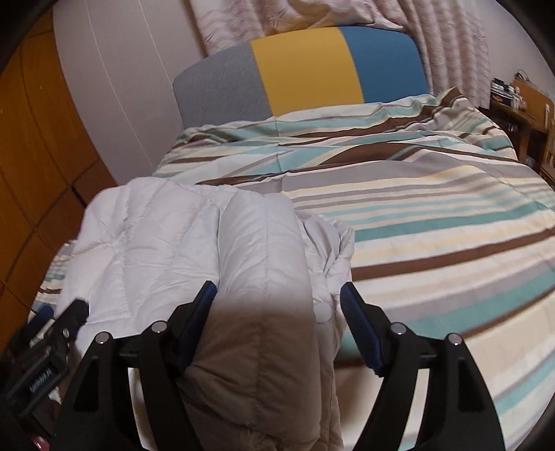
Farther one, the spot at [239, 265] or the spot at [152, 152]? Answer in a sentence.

Of the spot at [239, 265] and the spot at [152, 152], the one farther from the camera is the spot at [152, 152].

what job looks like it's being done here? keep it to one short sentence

it looks like a piece of pale fabric is being handled, maybe to fold it.

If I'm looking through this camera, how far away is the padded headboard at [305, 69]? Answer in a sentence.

From the viewpoint of this photo, the padded headboard at [305, 69] is 25.7 in away.

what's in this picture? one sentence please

a bunched-up pale cloth is in front of black gripper parts, with a bed covered in striped bedding and a grey, yellow and blue headboard behind it.

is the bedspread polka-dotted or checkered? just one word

striped

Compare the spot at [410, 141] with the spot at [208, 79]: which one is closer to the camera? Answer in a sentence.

Depth-wise, of the spot at [410, 141] and the spot at [208, 79], the nearer is the spot at [410, 141].

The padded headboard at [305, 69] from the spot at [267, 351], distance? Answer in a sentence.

Measured in 3D, the distance from the padded headboard at [305, 69] to the spot at [267, 351] is 35.7 in.

